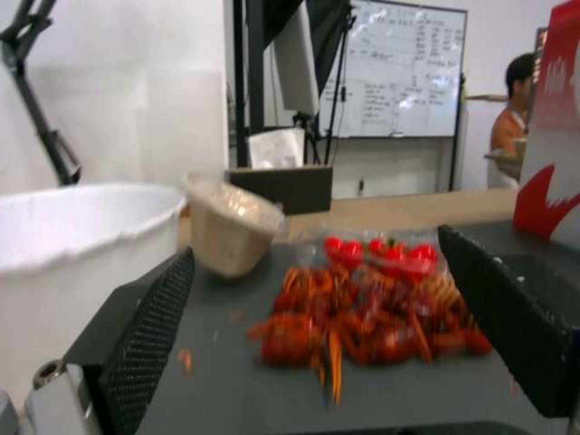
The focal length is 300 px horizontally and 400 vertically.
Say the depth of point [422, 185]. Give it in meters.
~3.243m
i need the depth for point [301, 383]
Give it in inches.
~9.1in
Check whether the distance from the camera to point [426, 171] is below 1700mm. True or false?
False
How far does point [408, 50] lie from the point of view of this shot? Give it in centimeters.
~261.7cm
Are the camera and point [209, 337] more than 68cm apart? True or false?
False
